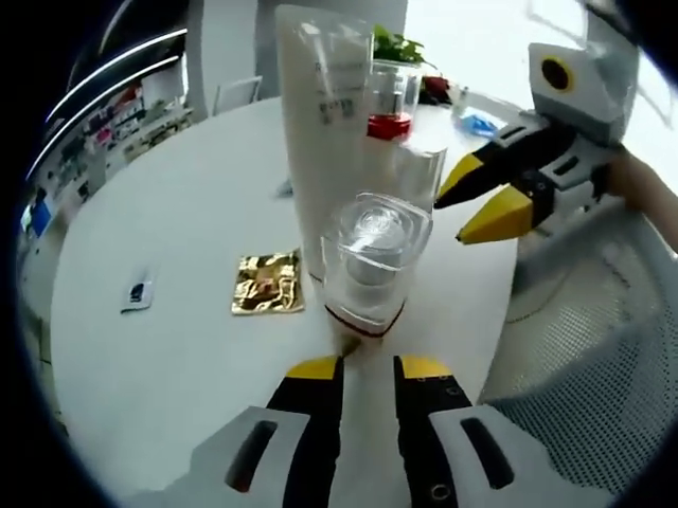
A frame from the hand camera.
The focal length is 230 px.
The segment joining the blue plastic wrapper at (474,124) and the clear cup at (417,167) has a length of 0.686 m.
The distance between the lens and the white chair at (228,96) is 0.725 m.
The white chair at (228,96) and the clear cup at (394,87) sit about 1.152 m from each other.
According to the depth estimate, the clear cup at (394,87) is 0.097 m from the camera.
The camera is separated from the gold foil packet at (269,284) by 0.182 m.
